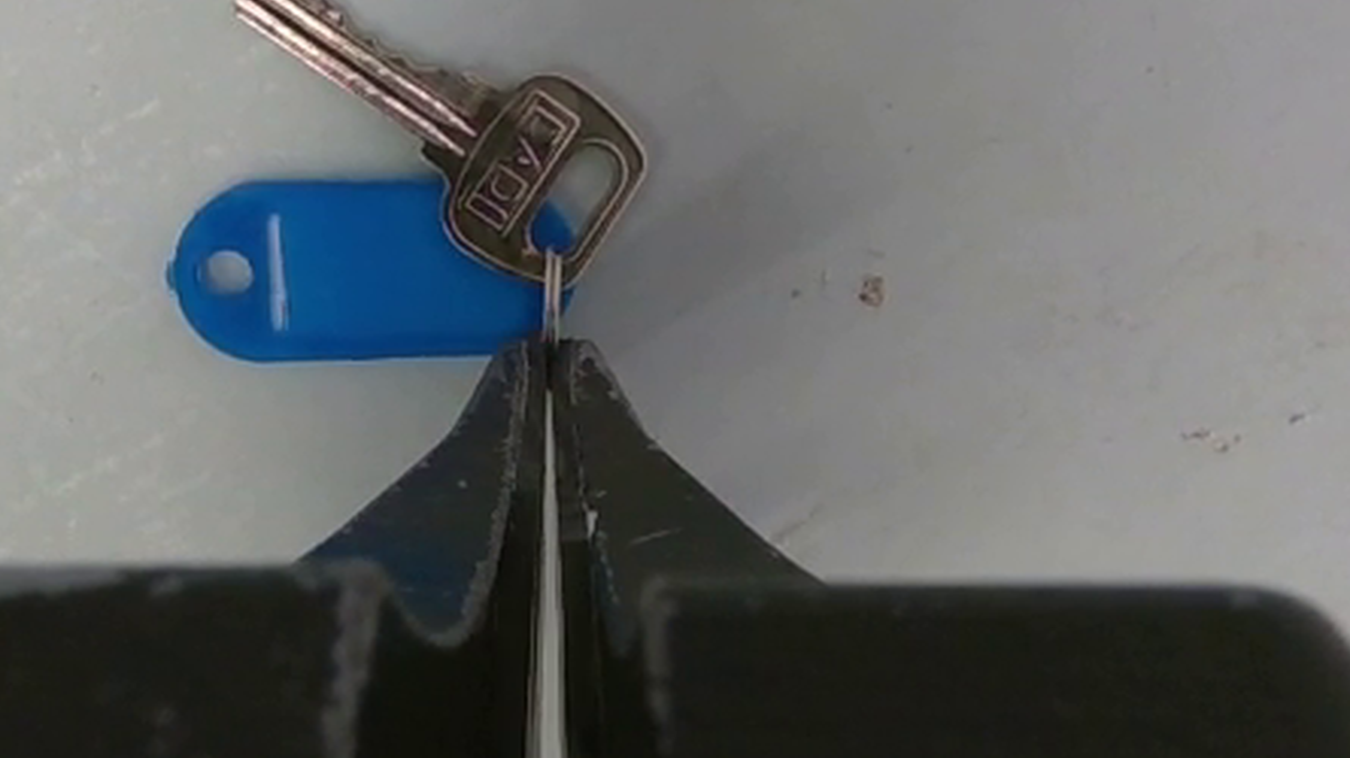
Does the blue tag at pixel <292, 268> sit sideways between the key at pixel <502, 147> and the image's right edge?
No
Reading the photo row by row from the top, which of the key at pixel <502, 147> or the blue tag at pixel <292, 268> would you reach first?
The key
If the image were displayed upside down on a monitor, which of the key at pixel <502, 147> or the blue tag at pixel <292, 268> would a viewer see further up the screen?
The blue tag
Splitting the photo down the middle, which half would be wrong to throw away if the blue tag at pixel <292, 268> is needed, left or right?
Left
